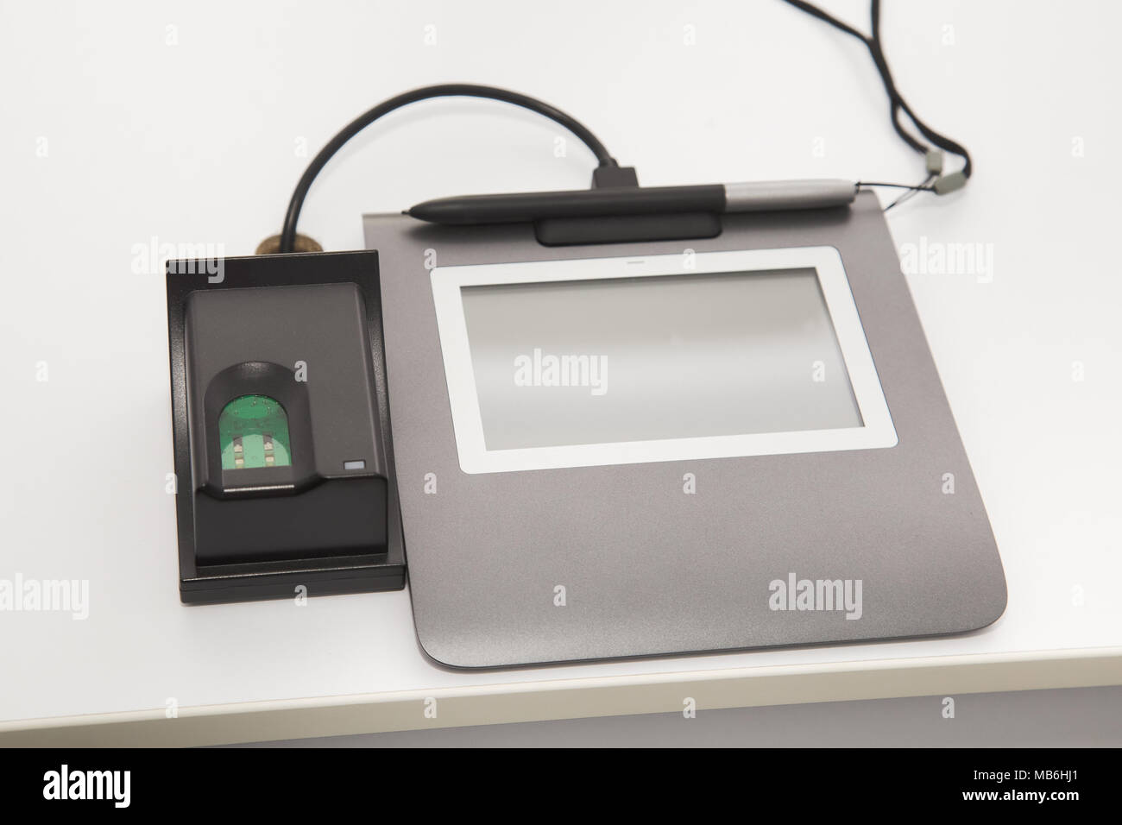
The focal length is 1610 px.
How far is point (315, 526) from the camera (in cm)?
43.0
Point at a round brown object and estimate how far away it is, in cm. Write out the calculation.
Position in the image: (298, 245)
Opposite edges: (257, 246), (321, 246)
Span in the image = 321 - 257 = 64 px
Real span ~ 2.0 cm
Depth = focal length * real span / span in the image = 1610 * 2.0 / 64 = 50.3 cm
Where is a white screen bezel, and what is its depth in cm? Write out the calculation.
Position in the image: (680, 446)
Opposite edges: (444, 362), (872, 362)
Span in the image = 872 - 444 = 428 px
Real span ~ 12.6 cm
Depth = focal length * real span / span in the image = 1610 * 12.6 / 428 = 47.4 cm
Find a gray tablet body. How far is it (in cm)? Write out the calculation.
Position in the image: (674, 444)
Opposite edges: (392, 399), (975, 485)
Span in the image = sqrt((975 - 392)**2 + (485 - 399)**2) = 589 px
Real span ~ 16.9 cm
Depth = focal length * real span / span in the image = 1610 * 16.9 / 589 = 46.2 cm
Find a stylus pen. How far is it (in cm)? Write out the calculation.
Position in the image: (638, 200)
Opposite edges: (405, 213), (856, 190)
Span in the image = sqrt((856 - 405)**2 + (213 - 190)**2) = 452 px
Real span ~ 14.2 cm
Depth = focal length * real span / span in the image = 1610 * 14.2 / 452 = 50.6 cm
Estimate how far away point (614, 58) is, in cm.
60.8
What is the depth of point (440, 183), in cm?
55.2
